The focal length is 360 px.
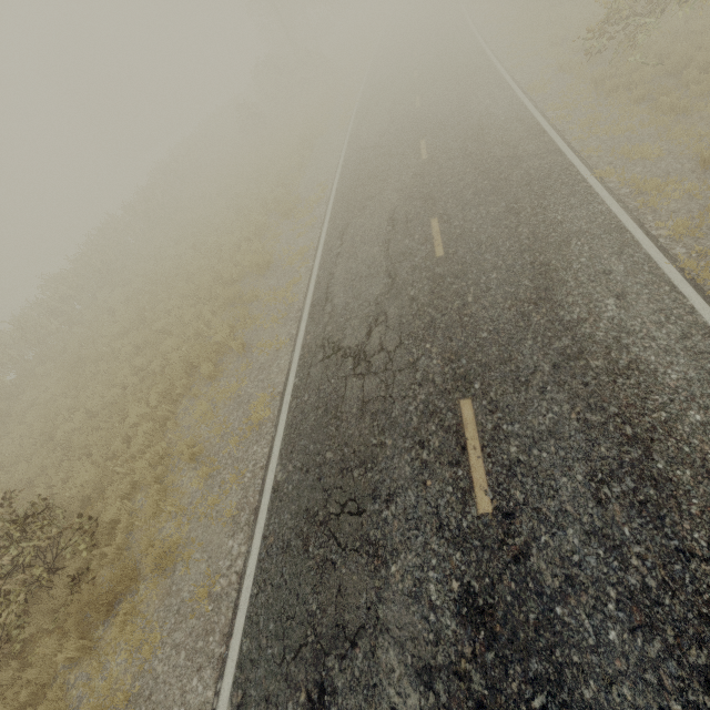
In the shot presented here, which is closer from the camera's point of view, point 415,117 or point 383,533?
point 383,533

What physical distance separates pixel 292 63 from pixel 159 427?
110ft

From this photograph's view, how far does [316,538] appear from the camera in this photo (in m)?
5.36

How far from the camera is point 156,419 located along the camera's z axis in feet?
29.4

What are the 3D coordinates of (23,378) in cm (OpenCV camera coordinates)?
(-1299, 94, 1392)

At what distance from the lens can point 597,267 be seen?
652 cm

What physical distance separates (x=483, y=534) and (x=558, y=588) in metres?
0.90

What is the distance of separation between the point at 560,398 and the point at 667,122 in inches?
339

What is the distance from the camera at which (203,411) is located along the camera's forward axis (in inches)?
324

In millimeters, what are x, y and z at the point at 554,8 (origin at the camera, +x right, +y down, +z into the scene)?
(9790, -17044, 17453)

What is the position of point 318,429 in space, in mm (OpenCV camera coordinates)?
(-678, 1408, 6676)

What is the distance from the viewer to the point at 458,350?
6.48 m

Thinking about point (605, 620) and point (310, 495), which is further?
point (310, 495)

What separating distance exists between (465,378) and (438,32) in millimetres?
29224

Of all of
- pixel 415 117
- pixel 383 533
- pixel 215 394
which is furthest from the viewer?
pixel 415 117

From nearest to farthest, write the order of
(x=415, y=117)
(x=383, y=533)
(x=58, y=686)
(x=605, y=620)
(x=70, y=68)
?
(x=605, y=620)
(x=383, y=533)
(x=58, y=686)
(x=415, y=117)
(x=70, y=68)

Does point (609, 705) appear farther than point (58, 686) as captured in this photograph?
No

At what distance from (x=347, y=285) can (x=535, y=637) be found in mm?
7643

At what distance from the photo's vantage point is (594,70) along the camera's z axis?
39.1ft

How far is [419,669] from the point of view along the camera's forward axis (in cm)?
392

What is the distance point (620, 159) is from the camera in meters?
8.58

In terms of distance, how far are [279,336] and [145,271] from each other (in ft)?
37.6
